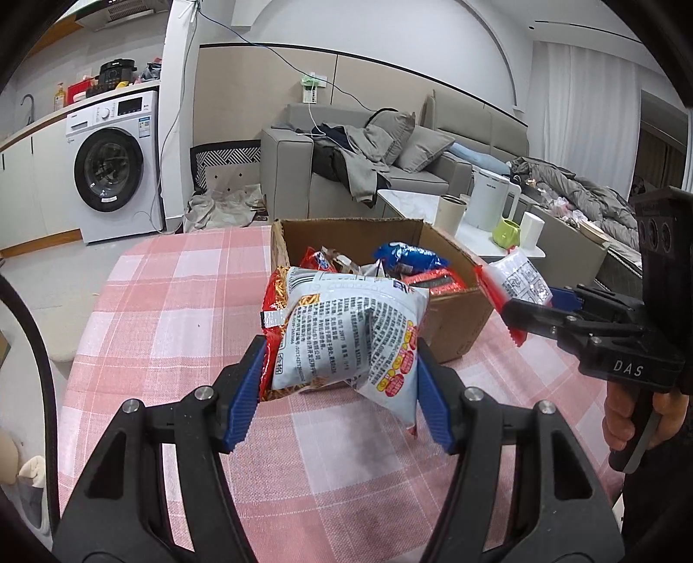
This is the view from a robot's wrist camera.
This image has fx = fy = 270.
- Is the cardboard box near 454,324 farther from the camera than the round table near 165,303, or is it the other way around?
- the round table
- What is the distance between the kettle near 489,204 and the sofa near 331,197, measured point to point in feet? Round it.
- 3 feet
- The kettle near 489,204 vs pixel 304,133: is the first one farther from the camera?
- no
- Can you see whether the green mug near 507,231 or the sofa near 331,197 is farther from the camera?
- the sofa
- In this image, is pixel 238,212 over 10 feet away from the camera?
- no
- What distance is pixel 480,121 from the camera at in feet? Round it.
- 8 feet
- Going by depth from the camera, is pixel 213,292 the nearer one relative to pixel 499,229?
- yes
